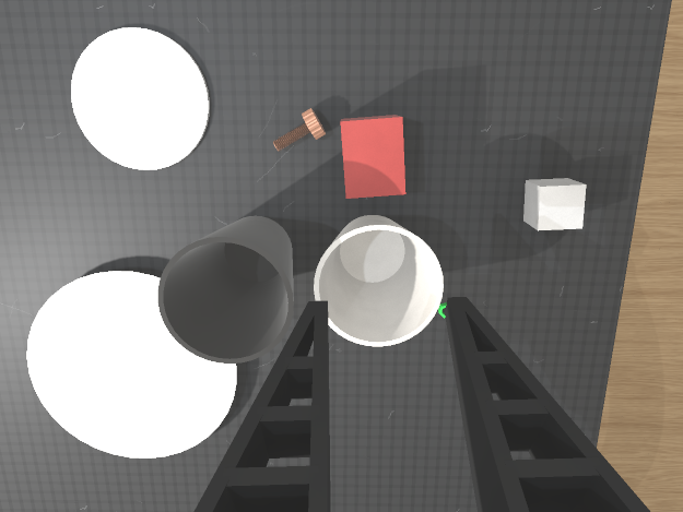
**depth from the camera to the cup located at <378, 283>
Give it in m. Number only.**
0.38

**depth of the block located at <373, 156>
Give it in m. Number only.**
0.31

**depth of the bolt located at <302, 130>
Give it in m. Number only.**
0.34

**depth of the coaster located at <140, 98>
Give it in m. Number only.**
0.34

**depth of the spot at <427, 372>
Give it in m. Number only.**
0.40

